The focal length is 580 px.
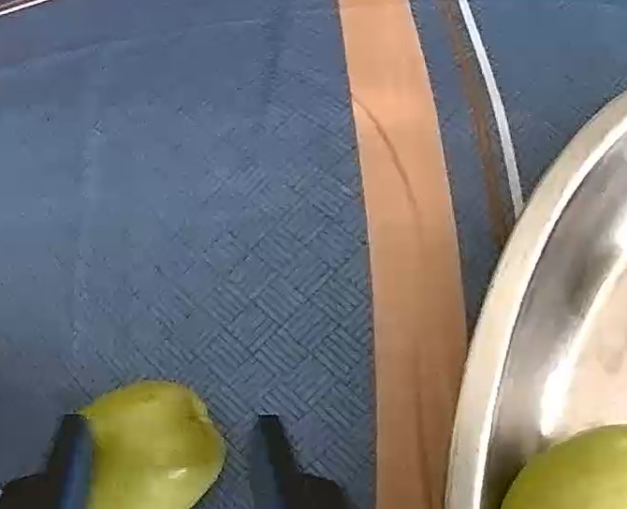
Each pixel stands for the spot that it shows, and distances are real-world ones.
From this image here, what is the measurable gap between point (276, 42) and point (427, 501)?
0.151 meters

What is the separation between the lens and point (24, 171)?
0.187 metres

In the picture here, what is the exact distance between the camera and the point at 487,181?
15.9 cm

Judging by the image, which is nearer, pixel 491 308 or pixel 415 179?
pixel 491 308

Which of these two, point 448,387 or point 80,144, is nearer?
point 448,387

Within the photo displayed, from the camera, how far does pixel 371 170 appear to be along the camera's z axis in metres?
0.164

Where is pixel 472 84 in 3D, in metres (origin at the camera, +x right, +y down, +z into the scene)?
(0.052, -0.052, 0.170)

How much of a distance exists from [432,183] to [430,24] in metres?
0.063

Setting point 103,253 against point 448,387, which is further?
point 103,253

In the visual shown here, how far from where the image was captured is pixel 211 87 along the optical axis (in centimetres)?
18.7

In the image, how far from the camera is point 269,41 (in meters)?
0.191

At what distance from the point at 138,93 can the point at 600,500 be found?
185 millimetres

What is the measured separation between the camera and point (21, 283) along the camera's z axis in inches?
6.71

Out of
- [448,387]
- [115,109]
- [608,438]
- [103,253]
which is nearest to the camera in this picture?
[608,438]

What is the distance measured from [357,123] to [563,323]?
0.270 ft

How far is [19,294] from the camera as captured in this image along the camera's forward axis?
16.9 cm

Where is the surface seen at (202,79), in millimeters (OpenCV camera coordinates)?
(-36, -61, 189)

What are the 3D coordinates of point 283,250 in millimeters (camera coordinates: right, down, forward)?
(-8, -1, 161)

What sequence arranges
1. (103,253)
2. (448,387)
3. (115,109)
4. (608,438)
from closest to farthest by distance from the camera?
(608,438)
(448,387)
(103,253)
(115,109)

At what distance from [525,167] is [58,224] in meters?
0.148

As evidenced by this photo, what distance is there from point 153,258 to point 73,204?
0.127 feet

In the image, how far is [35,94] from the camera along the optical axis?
20.2 cm

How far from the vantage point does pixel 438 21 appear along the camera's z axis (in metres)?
0.184
